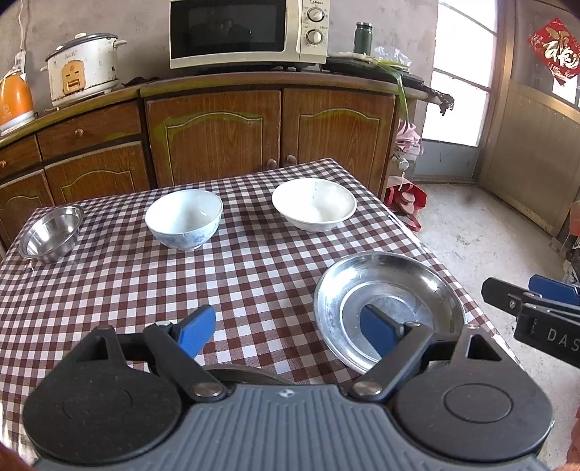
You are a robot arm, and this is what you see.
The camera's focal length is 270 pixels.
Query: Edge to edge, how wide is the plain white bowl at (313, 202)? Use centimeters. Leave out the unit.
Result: 14.7
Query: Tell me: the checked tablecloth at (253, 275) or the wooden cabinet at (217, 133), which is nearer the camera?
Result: checked tablecloth
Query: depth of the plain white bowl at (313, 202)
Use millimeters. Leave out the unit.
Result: 526
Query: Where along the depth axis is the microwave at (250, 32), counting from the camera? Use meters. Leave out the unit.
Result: 0.571
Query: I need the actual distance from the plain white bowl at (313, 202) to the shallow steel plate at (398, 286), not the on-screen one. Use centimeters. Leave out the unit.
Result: 24.0
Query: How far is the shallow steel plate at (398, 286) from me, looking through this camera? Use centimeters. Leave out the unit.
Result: 37.2
